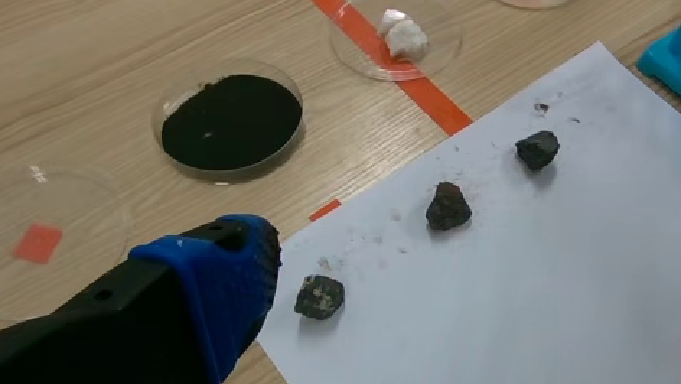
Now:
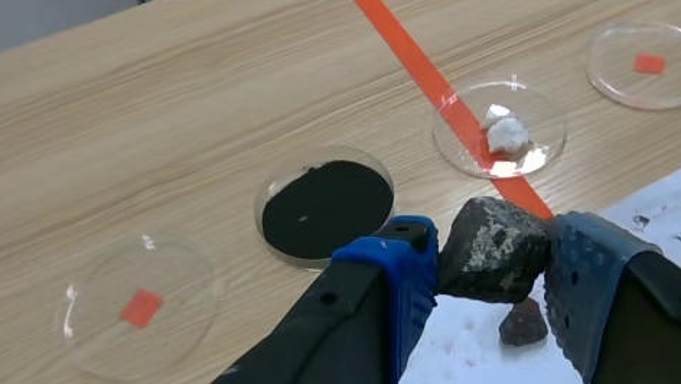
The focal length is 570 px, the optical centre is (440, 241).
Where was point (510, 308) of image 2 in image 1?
[434, 193]
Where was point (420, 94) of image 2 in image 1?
[311, 5]
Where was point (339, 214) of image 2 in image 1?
[247, 126]
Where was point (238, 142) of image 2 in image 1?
[119, 64]
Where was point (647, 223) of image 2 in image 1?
[546, 109]
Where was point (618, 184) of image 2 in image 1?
[515, 77]
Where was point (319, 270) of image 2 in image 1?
[235, 183]
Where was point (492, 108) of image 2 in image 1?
[388, 13]
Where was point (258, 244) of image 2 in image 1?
[163, 165]
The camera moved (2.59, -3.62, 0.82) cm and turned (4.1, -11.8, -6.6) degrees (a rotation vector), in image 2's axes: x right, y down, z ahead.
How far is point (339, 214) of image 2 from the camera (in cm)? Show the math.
Match in image 1: (247, 126)
Lens distortion: small
Without the rotation = (247, 126) rotated by (-4.1, 11.8, 6.6) degrees = (383, 158)
Disparity in y = 158 - 214 = -56 px
Pixels from centre = 158 - 241 = -83 px
Depth = (focal length * move down - pixels from centre * move ahead) / disparity = (570 * (-3.62) - (-83) * 0.82) / (-56) = (-2063.4 - (-68.06)) / (-56) = -1995.34 / (-56) = 35.6 cm
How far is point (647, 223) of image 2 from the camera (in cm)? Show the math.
Match in image 1: (546, 109)
Lens distortion: small
Without the rotation = (546, 109) rotated by (-4.1, 11.8, 6.6) degrees = (685, 165)
Disparity in y = 165 - 223 = -58 px
Pixels from centre = 165 - 241 = -76 px
Depth = (focal length * move down - pixels from centre * move ahead) / disparity = (570 * (-3.62) - (-76) * 0.82) / (-58) = (-2063.4 - (-62.32)) / (-58) = -2001.08 / (-58) = 34.5 cm
